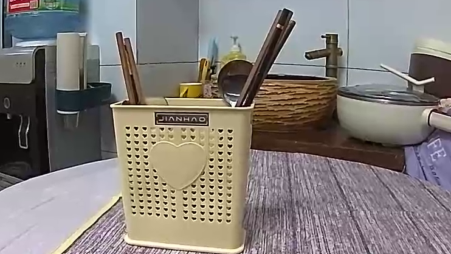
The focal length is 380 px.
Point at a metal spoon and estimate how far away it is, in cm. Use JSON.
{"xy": [234, 74], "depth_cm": 39.2}
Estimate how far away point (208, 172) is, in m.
0.368
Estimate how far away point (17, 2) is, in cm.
100.9
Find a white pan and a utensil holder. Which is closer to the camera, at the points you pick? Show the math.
White pan: pixel (382, 115), depth ≈ 79.8 cm
Utensil holder: pixel (183, 150), depth ≈ 36.5 cm
Depths: 36.5 < 79.8
Closer: utensil holder
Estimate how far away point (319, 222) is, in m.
0.455
